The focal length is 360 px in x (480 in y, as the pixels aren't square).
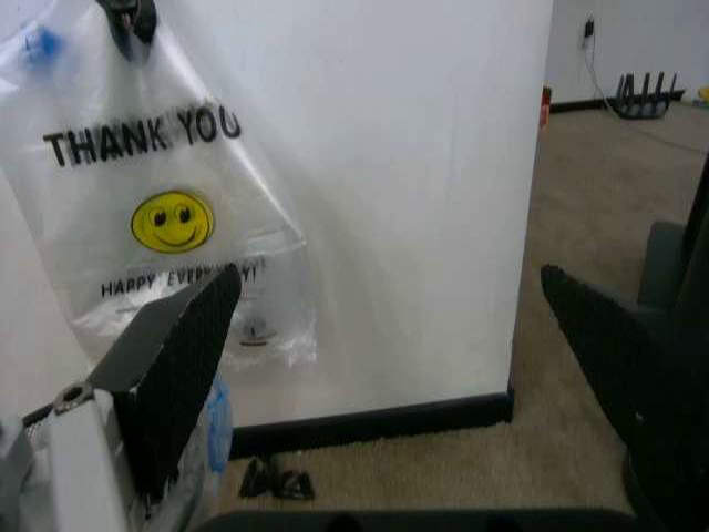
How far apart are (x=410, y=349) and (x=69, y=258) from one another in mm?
492

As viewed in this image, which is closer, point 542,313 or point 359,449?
point 359,449

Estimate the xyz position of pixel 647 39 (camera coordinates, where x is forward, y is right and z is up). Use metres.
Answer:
(2.294, 1.905, 1.116)

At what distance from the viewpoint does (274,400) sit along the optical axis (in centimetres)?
61.6

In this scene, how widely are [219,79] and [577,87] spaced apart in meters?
2.65

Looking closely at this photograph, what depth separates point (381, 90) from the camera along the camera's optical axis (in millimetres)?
461

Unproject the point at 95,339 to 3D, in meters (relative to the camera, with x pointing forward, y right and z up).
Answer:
(0.483, -0.347, -0.070)

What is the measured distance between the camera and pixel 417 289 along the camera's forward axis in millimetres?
562

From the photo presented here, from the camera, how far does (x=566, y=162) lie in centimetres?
174.7

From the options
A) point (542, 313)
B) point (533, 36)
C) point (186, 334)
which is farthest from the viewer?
point (542, 313)

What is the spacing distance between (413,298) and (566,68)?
2429mm

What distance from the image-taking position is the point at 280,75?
1.466 ft

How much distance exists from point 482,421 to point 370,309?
0.915 feet

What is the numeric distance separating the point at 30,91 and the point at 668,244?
133.8 centimetres

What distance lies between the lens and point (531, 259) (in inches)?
43.50

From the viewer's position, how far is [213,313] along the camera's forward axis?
102 mm

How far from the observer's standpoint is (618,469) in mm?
585

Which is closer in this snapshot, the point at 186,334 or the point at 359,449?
the point at 186,334

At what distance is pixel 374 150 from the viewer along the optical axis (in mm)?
486

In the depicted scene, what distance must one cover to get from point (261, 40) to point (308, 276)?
0.729 ft

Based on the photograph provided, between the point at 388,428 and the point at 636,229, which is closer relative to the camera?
the point at 388,428

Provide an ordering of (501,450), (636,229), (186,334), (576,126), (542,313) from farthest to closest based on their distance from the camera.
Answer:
1. (576,126)
2. (636,229)
3. (542,313)
4. (501,450)
5. (186,334)

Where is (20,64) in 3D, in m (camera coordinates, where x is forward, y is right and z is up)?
(0.392, -0.364, 0.169)
